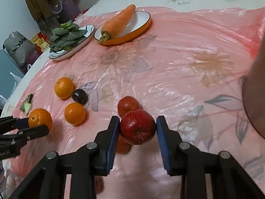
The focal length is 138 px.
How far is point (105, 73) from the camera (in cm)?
26.2
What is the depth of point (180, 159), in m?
0.066
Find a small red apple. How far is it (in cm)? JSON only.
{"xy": [137, 127], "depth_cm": 10.5}
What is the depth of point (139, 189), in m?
0.117
